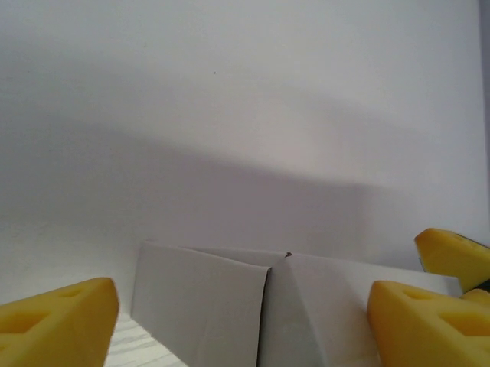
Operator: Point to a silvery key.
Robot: The camera can't see the silvery key from here.
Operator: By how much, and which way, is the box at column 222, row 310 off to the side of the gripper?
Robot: Left: 9 mm
